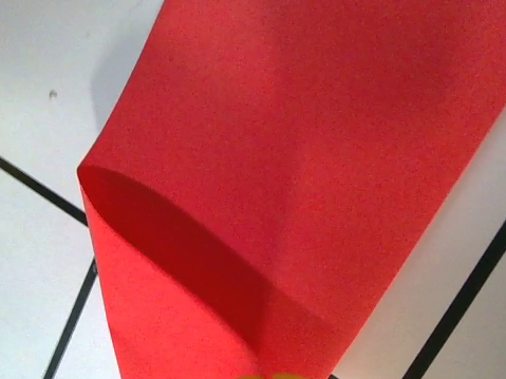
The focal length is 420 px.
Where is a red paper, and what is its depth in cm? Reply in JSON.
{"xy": [321, 154], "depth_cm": 11.1}
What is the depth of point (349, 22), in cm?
10.7
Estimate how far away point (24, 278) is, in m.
0.149
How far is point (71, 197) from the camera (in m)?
0.140
